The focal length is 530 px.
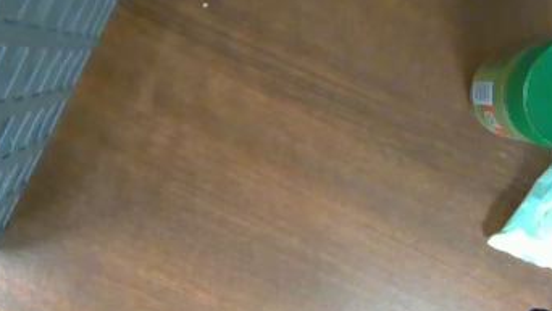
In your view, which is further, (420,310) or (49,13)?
(420,310)

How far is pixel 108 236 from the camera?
39.8 cm

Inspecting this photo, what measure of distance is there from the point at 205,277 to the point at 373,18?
23.2cm

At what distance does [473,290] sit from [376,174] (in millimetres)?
121

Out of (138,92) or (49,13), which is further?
(138,92)

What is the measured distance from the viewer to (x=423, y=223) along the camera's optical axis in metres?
0.401

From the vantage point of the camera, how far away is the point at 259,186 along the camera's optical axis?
0.395 metres

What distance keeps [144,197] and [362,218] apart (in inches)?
6.52

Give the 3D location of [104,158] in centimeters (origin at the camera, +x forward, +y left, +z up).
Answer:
(39.0, 12.9, -0.2)

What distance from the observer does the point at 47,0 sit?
220mm

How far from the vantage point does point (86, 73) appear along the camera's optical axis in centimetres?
38.1

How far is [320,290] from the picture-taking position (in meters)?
0.407

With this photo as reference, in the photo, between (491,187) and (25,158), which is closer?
(25,158)

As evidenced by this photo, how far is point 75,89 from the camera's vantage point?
38.2 centimetres

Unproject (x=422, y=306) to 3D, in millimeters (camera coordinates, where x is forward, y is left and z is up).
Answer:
(410, -114, -119)

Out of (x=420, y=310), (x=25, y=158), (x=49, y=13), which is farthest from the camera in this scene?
(x=420, y=310)

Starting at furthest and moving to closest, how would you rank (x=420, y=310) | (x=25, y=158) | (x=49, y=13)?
1. (x=420, y=310)
2. (x=25, y=158)
3. (x=49, y=13)

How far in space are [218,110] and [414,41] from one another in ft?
0.496

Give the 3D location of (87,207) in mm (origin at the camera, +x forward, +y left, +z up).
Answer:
(394, 143, -39)

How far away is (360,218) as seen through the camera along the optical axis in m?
0.400

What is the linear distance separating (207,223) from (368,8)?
0.198 m

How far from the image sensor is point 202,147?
0.390 meters

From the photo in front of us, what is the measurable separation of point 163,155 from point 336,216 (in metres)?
0.138
